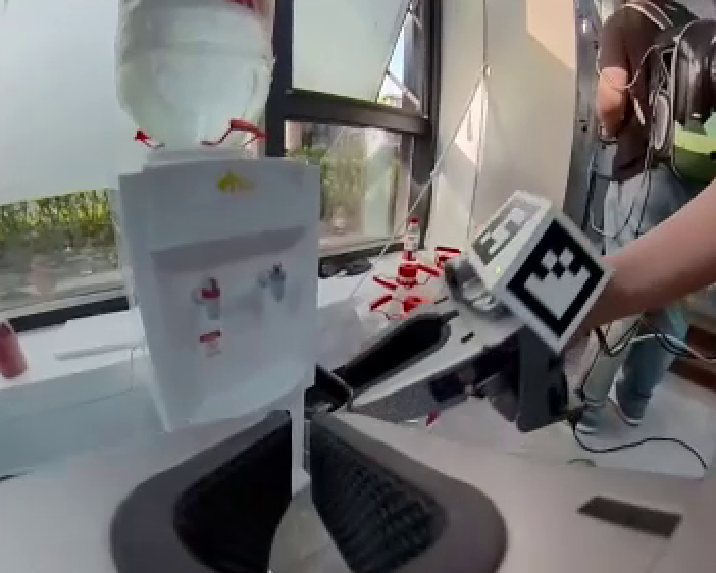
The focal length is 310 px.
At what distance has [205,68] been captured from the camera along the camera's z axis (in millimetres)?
325

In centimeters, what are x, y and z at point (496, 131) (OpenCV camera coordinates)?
(66.4, -69.9, 130.5)

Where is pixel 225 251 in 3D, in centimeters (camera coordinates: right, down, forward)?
(-18.3, -4.7, 39.9)

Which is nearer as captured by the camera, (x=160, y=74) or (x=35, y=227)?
(x=160, y=74)

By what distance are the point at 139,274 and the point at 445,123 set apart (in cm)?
159.2

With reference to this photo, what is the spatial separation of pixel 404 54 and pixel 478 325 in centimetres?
166.4

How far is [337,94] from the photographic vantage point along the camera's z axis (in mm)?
1097

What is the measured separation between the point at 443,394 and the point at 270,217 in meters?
0.34

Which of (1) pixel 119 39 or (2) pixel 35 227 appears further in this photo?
(2) pixel 35 227

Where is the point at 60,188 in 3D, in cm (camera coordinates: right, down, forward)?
(-86.9, -28.0, 62.4)

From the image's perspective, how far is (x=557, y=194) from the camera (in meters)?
1.19

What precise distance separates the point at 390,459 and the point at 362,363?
0.19 metres

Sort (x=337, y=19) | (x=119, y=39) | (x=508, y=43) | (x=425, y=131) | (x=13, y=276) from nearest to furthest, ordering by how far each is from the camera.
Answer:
(x=119, y=39) < (x=13, y=276) < (x=337, y=19) < (x=508, y=43) < (x=425, y=131)

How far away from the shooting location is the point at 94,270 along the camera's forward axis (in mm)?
809

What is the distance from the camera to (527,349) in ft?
0.64

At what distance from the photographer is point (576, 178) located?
1208 millimetres

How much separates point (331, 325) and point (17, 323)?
1.05 meters

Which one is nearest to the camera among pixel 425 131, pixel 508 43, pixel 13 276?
pixel 13 276

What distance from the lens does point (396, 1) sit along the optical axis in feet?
3.79

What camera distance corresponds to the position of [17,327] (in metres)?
0.60

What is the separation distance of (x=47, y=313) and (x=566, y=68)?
2.08 metres

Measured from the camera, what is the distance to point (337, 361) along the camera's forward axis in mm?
1190

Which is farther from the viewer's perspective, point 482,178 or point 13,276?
point 482,178
